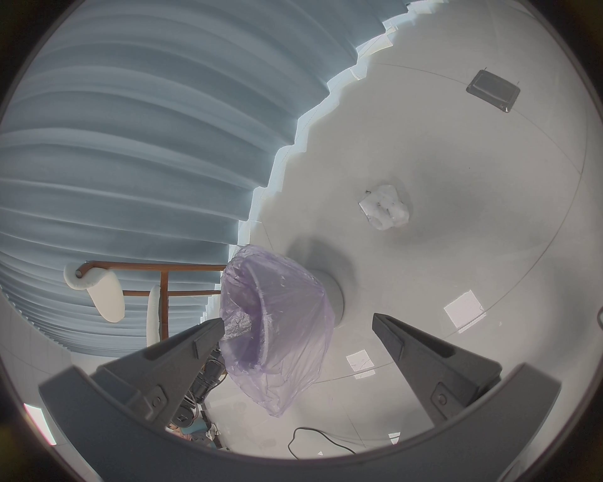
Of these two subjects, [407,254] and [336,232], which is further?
[336,232]

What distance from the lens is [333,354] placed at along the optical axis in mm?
390

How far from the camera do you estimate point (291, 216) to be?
1.927ft

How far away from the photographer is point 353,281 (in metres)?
0.382

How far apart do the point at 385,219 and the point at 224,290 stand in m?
0.372

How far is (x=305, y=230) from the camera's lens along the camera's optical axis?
0.526 meters

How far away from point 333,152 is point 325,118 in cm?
17.8

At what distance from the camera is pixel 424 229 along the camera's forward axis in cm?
27.6

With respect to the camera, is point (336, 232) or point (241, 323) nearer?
point (241, 323)

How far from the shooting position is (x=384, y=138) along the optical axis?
1.139 feet

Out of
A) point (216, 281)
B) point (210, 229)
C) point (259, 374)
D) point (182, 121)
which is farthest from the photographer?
point (216, 281)

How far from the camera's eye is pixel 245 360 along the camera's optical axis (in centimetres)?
23.6

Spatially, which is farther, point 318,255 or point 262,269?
point 318,255

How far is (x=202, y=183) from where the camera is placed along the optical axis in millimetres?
604

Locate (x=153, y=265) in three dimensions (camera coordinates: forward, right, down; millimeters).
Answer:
(473, -549, 88)

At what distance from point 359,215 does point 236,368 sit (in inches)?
16.63

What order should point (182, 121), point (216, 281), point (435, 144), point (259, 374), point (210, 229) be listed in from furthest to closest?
1. point (216, 281)
2. point (210, 229)
3. point (182, 121)
4. point (435, 144)
5. point (259, 374)

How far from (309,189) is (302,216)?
0.312 ft

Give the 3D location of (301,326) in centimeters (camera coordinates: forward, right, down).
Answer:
(22.7, 0.0, 12.7)

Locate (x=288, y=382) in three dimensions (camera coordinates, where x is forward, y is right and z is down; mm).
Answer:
(213, -20, 228)

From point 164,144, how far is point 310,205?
53.1 cm

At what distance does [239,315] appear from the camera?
12.23 inches

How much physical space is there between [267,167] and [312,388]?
33.68 inches
